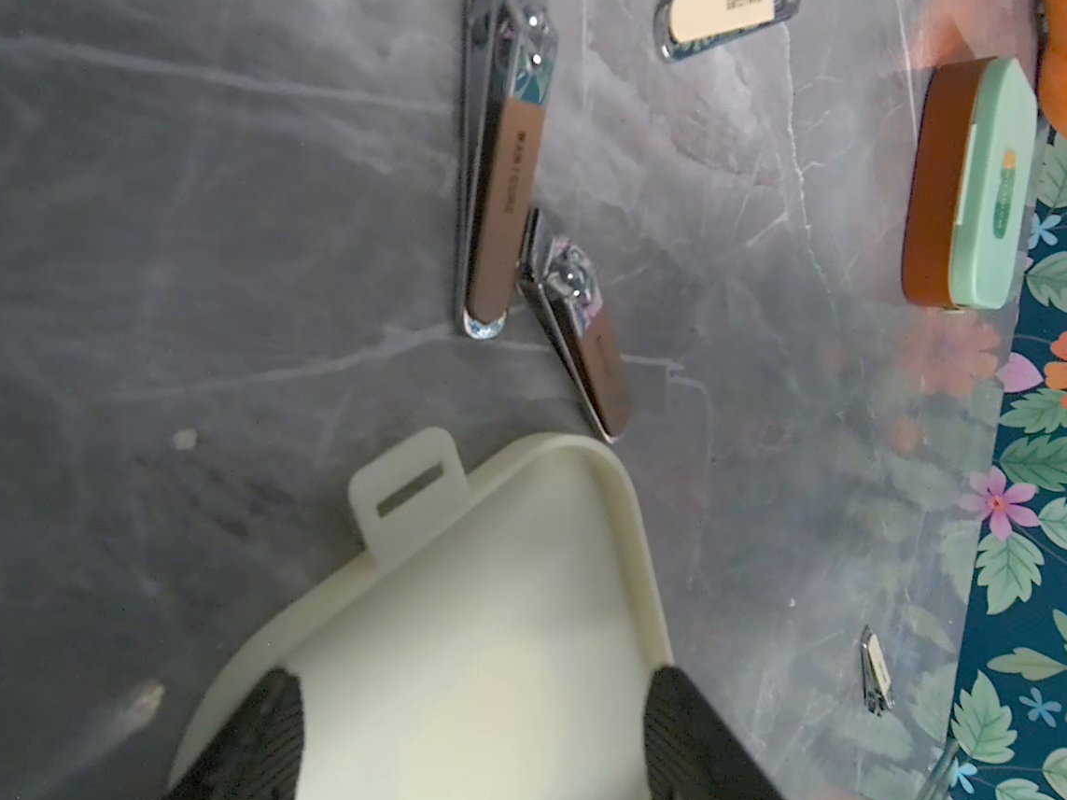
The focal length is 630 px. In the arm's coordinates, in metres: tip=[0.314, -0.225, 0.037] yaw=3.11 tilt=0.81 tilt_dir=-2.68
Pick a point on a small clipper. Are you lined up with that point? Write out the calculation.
Small clipper: at (511, 40)
Going straight down, the gripper lands at: (391, 632)
Error right in the picture ≈ 0.019 m
Error up in the picture ≈ 0.098 m
Picture right, in the arm's axes = (cos(yaw), sin(yaw)) = (cos(3.11), sin(3.11)) = (-1.000, 0.032)
Picture up, in the arm's axes = (-sin(yaw), cos(yaw)) = (-0.032, -1.000)
Move = error right * picture right + error up * picture up = 0.019 * (-1.000, 0.032) + 0.098 * (-0.032, -1.000) = (-0.022, -0.097) m
Target = tip + move = (0.314, -0.225) + (-0.022, -0.097) = (0.292, -0.322) m
Distance to move = sqrt((-0.022)^2 + (-0.097)^2) = 0.099 m
Lined up (within 0.02 m)? 0.099 >= 0.02, so no
